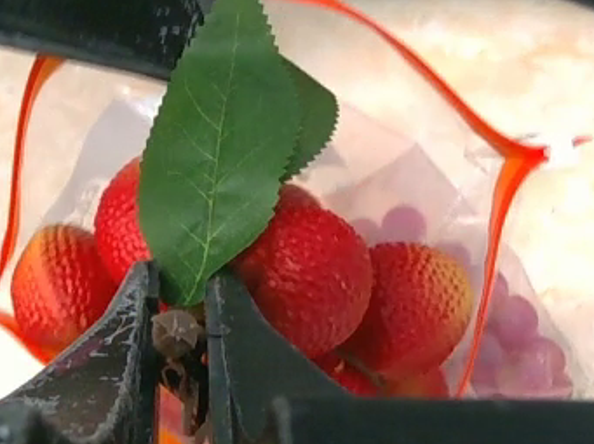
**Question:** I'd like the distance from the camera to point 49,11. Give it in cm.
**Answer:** about 15.8 cm

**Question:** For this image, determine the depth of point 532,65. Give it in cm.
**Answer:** about 45.1 cm

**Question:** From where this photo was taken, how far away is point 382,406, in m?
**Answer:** about 0.036 m

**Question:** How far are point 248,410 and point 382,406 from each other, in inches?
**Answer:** about 1.7 in

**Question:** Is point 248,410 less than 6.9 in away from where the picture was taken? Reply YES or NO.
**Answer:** YES

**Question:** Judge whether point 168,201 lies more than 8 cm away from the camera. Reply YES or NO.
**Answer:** YES

